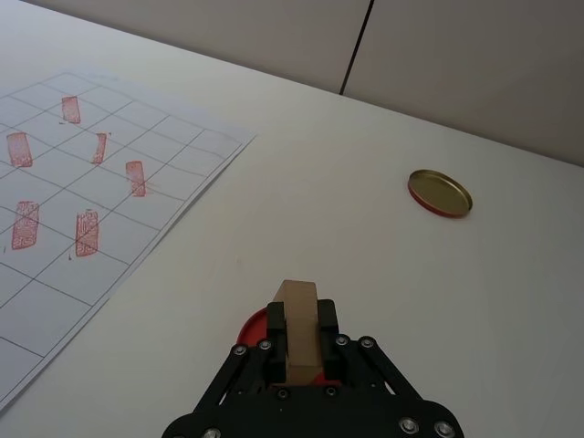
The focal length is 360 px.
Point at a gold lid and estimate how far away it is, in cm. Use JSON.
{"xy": [438, 192], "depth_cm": 35.1}
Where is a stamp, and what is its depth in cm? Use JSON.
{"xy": [298, 329], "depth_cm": 16.2}
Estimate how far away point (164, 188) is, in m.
0.273
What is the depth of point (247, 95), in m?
0.399
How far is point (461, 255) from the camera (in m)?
0.299
